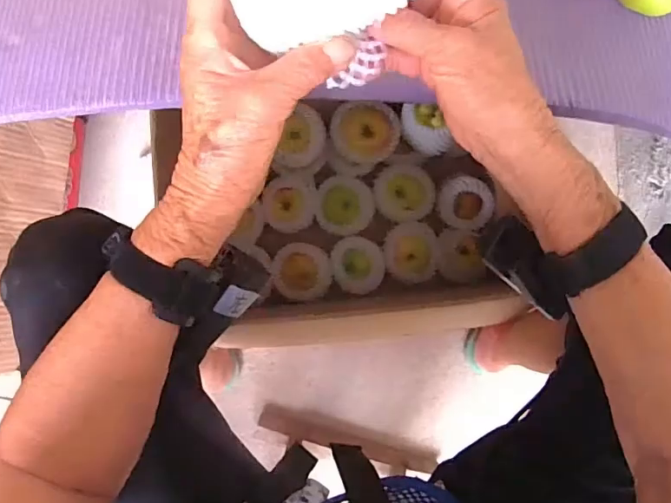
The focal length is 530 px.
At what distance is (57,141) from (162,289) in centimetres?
46.1

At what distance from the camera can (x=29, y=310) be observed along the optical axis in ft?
0.967

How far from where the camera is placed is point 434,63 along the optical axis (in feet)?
0.814

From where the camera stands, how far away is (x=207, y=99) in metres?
0.248

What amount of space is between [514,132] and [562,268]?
0.297 ft

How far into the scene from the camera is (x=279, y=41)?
0.254 metres

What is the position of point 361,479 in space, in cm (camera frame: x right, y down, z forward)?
(2.5, 18.8, 41.5)

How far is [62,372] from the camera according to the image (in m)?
0.256

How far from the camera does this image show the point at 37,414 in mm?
251

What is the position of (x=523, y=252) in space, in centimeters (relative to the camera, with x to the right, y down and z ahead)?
(10.9, 0.0, 29.4)

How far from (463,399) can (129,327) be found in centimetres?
59.6

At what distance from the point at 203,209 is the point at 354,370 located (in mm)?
528

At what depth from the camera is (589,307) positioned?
27.1 cm

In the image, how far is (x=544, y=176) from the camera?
248mm

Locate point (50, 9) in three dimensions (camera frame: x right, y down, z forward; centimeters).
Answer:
(-21.8, -19.5, 34.5)

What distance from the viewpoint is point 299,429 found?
73.1 centimetres
